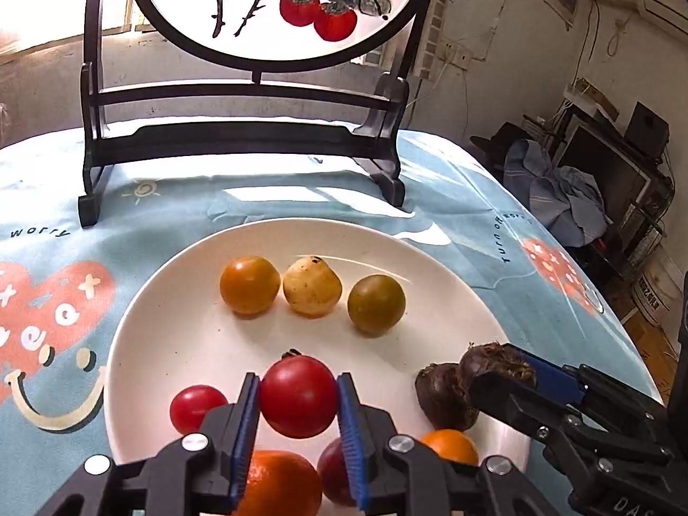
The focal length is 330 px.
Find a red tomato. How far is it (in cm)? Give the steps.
Position in the image: (297, 391)
Edges: (298, 355), (298, 438)
Apparent size = 438 - 355 = 83 px
Physical size ≈ 3.0 cm
Distance from the camera = focal length · physical size / apparent size = 330 · 3.0 / 83 = 11.9 cm
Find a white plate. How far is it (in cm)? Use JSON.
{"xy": [179, 336], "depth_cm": 19.2}
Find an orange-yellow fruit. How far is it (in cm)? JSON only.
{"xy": [280, 504], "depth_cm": 10.9}
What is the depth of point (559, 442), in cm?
8.4
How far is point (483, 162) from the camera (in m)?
1.043
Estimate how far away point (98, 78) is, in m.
0.221
